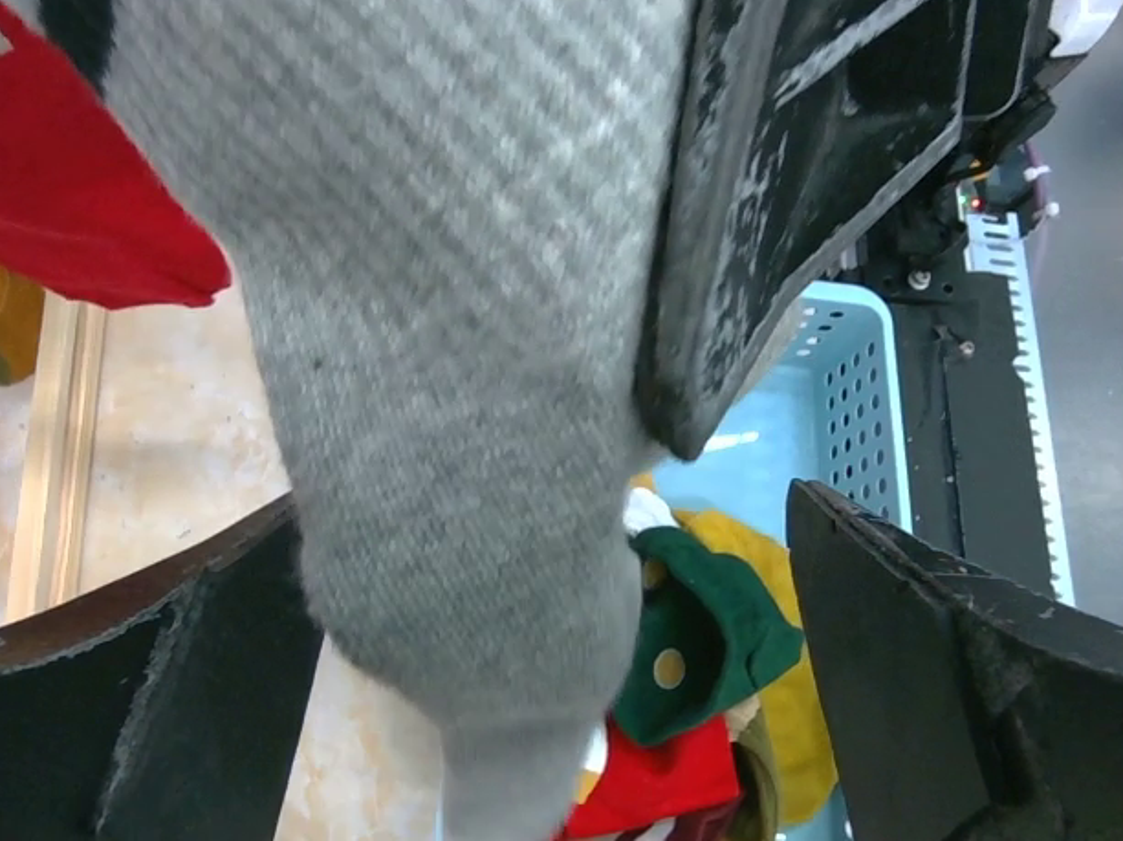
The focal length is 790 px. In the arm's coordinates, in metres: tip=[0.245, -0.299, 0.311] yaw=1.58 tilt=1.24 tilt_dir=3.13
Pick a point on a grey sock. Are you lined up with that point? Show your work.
Grey sock: at (469, 330)
Where the gripper would land, going straight down: (562, 503)
Error right in the image ≈ -0.013 m
Error up in the image ≈ -0.004 m
Image right, in the arm's axes = (cos(yaw), sin(yaw)) = (cos(1.58), sin(1.58)) = (-0.009, 1.000)
Image up, in the arm's axes = (-sin(yaw), cos(yaw)) = (-1.000, -0.009)
Move = error right × image right + error up × image up = -0.013 × (-0.009, 1.000) + (-0.004) × (-1.000, -0.009) = (0.004, -0.013) m
New position = tip + move = (0.245, -0.299) + (0.004, -0.013) = (0.249, -0.312) m
Distance to move = √(0.004² + (-0.013)²) = 0.014 m
Lined up (within 0.02 m)? 0.014 < 0.02, so yes
